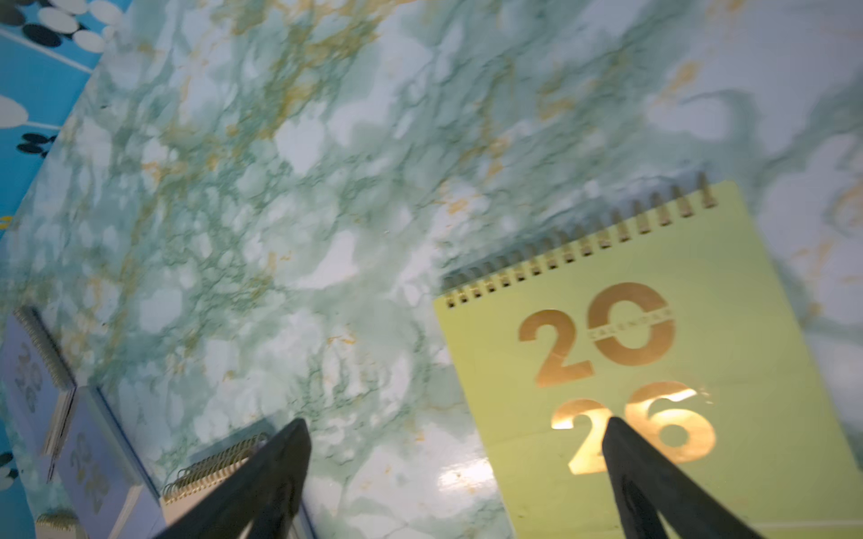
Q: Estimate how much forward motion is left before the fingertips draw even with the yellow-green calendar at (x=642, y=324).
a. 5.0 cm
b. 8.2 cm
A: a.
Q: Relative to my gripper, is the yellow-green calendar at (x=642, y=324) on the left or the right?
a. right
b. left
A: a.
